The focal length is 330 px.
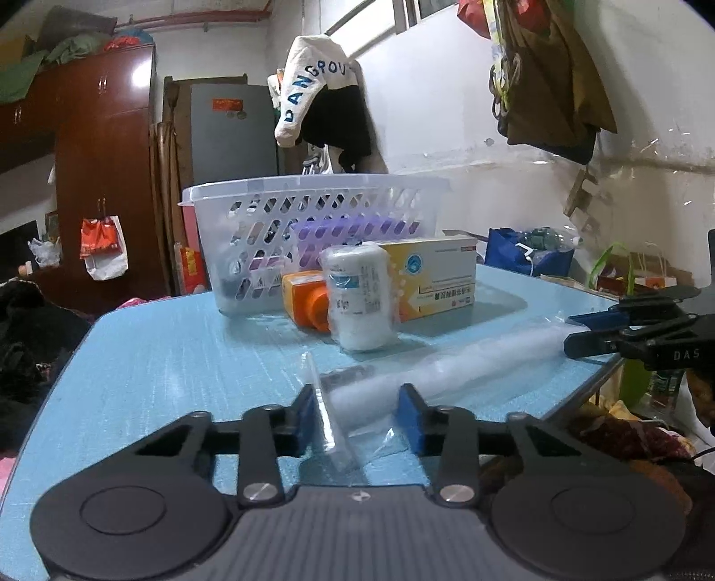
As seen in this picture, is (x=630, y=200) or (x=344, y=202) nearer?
(x=344, y=202)

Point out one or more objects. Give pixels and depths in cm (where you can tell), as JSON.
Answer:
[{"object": "orange bottle", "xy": [309, 304], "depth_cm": 27.0}, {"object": "white perforated basket", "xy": [313, 233], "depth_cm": 31.3}, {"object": "long clear plastic-wrapped roll", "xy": [469, 358]}, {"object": "yellow-white medicine box", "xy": [438, 277], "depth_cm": 30.2}, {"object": "white bandage roll", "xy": [360, 297], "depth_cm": 22.2}, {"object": "wardrobe", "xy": [103, 170], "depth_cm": 165.8}]

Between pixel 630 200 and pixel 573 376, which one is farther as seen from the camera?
pixel 630 200

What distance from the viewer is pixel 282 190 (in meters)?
0.277

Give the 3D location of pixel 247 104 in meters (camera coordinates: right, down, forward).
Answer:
(-0.945, -1.829, 2.318)

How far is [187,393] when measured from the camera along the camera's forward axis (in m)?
0.188

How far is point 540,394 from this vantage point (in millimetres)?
174

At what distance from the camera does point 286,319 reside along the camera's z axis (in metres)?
0.306

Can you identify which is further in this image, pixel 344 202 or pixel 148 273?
pixel 148 273

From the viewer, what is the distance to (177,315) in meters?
0.328

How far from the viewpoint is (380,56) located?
1.216 metres

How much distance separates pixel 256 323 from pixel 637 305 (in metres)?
0.349

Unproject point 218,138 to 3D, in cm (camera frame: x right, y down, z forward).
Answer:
(-114.9, -148.0, 228.9)

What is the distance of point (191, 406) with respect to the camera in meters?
0.175

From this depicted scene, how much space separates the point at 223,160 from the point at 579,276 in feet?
8.633

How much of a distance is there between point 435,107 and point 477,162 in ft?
1.019

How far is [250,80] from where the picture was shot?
2.415 m

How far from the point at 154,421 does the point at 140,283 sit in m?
2.395
